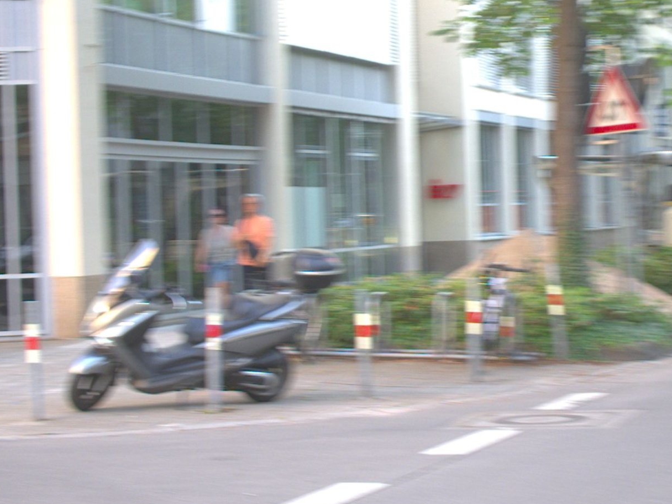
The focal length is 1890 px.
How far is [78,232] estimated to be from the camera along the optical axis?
22.4 meters

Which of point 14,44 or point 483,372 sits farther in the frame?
point 14,44

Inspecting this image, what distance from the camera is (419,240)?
3426cm

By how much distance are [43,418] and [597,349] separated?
21.1 feet

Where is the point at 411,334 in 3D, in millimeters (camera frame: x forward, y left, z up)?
(20057, -807, -863)

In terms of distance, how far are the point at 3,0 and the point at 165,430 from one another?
9310mm

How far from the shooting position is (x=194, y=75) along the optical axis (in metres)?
24.9

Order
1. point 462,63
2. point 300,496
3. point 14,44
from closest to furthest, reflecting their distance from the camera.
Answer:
point 300,496, point 14,44, point 462,63

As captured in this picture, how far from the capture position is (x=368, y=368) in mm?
18472

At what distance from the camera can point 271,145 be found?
92.3 feet

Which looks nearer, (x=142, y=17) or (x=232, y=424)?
(x=232, y=424)

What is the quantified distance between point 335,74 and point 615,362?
1297 centimetres

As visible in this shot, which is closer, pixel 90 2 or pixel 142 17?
pixel 90 2

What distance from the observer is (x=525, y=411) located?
14.5 meters

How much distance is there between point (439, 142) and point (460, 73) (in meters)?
1.47

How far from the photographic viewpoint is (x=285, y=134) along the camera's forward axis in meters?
28.4

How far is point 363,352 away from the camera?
63.5ft

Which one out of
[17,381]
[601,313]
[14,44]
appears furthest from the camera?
[14,44]

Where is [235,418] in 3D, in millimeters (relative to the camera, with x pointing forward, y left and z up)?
(14884, 789, -1293)

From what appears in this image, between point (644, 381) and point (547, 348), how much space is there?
261 cm

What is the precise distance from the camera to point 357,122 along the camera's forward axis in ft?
112

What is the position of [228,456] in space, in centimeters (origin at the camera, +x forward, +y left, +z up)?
(1238, 70, -132)

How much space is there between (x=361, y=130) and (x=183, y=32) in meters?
7.51
